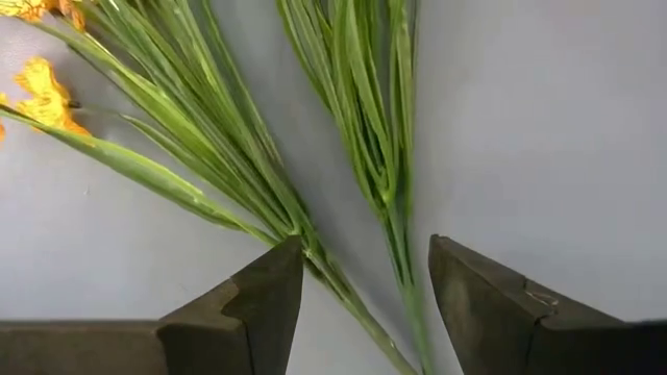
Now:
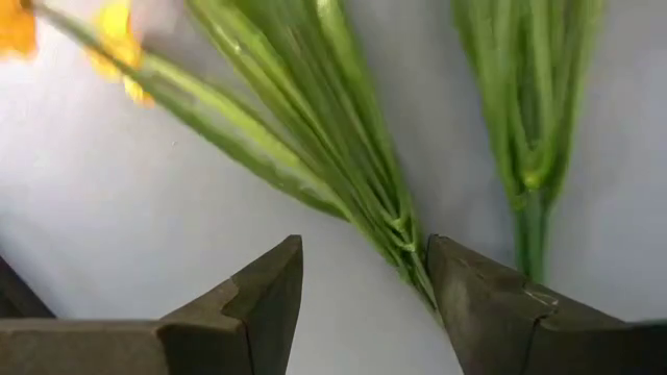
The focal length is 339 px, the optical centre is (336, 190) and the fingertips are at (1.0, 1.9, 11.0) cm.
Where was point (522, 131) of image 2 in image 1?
[370, 160]
